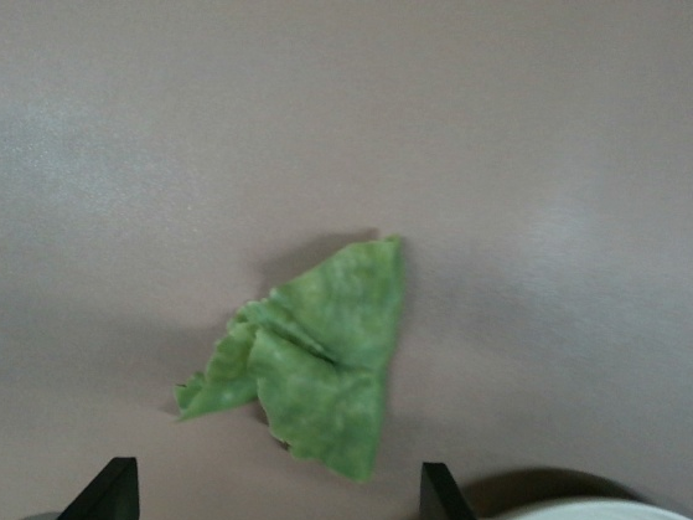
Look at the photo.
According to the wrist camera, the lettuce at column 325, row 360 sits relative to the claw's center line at 0.030 m up.
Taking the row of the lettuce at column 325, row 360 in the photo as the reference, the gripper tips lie below it.
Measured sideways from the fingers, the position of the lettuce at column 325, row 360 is 0.017 m to the right.
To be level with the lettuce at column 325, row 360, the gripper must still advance 0.062 m.
